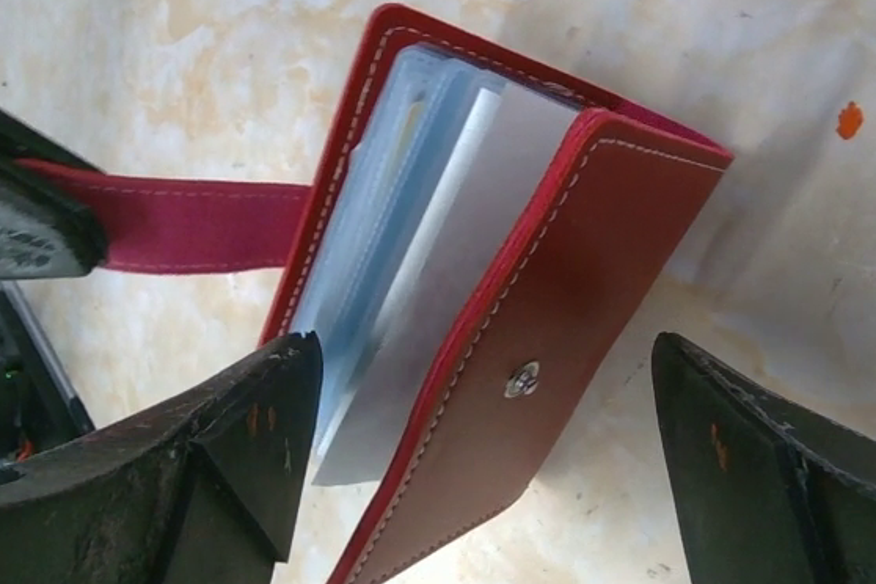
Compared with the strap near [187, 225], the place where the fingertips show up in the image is lower.
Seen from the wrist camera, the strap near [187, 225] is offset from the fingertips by 6 centimeters to the left.
